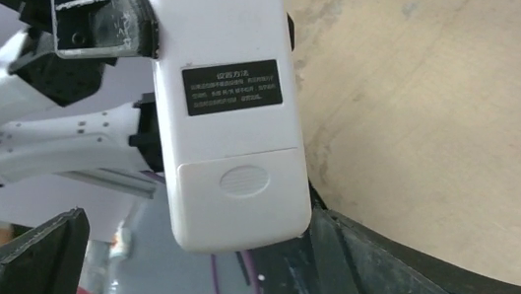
- How wide must the gripper open to fit around the black label? (Unit: centimetres) Number only.
= 1.7
- How much length does the black label have? (Unit: centimetres) Number only.
= 3.7
- I'd like the distance from the camera to the black label. (Unit: centimetres) Number only.
= 16.2
